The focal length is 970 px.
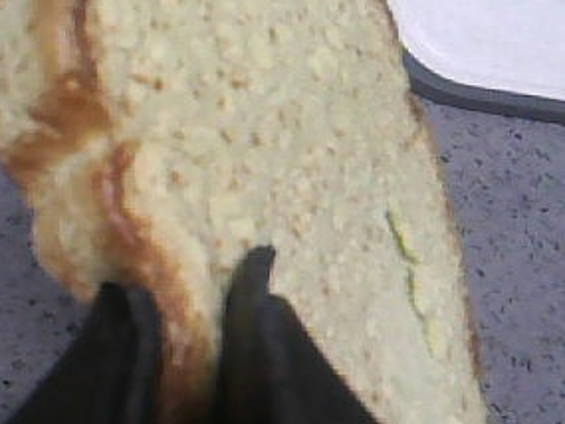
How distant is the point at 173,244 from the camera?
0.12 meters

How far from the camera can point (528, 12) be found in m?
0.37

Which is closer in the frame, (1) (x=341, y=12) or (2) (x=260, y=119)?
(2) (x=260, y=119)

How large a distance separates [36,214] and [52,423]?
4.6 centimetres

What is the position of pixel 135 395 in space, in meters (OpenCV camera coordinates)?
(-0.014, 0.018, 0.095)

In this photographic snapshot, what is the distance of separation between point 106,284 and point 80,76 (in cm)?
2.6

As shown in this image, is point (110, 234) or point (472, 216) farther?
point (472, 216)

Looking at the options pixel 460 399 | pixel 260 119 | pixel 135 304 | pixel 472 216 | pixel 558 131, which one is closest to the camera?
pixel 135 304

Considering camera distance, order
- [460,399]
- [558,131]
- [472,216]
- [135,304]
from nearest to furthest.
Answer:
[135,304]
[460,399]
[472,216]
[558,131]

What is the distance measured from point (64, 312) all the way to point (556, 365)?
152mm

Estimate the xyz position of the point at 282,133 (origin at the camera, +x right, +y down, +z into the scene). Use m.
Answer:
(0.000, -0.012, 0.144)

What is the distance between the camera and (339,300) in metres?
0.14

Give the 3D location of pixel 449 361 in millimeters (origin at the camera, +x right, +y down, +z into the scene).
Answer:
(27, 24, 165)

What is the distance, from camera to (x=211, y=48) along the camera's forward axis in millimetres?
136

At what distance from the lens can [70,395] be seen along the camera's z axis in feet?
0.30

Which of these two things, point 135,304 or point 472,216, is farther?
point 472,216

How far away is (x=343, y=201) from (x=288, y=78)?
2.1cm

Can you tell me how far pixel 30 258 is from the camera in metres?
0.26

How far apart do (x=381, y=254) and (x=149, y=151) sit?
0.167 ft

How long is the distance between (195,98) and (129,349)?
0.04 metres

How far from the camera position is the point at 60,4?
0.397 ft

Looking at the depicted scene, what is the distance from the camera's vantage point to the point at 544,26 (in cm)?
37.1

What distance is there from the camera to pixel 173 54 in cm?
13.0
